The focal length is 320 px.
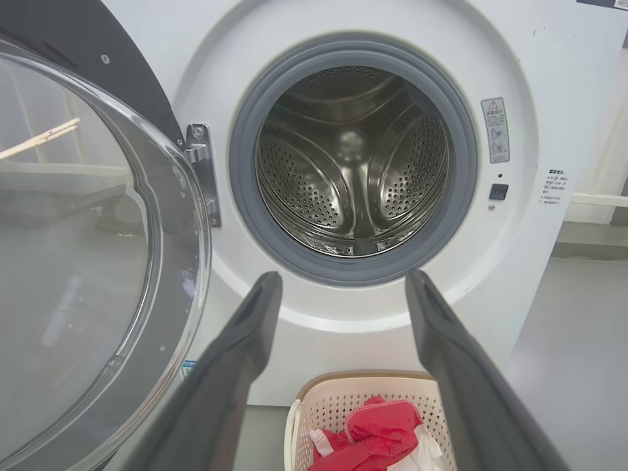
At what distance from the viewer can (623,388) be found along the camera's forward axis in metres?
0.611

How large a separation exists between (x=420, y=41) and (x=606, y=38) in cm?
19.9

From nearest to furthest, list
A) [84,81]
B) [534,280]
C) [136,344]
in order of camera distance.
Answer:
[84,81] < [136,344] < [534,280]

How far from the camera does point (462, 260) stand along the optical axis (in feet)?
1.457

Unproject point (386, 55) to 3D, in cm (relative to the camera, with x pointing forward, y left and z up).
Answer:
(33.8, -8.0, 19.9)

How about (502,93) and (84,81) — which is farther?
(502,93)

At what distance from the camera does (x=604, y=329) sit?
0.784 metres

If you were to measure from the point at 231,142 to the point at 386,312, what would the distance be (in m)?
0.335

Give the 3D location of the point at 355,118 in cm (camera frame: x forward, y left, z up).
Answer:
(62.3, -8.4, 23.4)

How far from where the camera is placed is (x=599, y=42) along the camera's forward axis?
298 mm

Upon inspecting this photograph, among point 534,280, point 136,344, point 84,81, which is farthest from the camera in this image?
point 534,280

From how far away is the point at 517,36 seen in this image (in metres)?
0.305

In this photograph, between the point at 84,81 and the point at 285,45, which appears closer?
the point at 84,81

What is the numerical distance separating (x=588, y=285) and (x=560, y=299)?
190 millimetres

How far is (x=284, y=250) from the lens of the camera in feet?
1.536

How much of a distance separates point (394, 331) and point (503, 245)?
0.672 ft

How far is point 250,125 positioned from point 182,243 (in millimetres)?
166

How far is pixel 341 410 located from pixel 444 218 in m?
0.363

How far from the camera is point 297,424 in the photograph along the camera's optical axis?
0.454m

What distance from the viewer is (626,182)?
47.29 inches

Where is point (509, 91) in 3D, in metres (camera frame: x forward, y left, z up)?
(0.341, -0.225, 0.166)

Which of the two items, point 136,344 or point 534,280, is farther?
point 534,280

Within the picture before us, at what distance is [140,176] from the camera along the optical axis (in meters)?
0.287
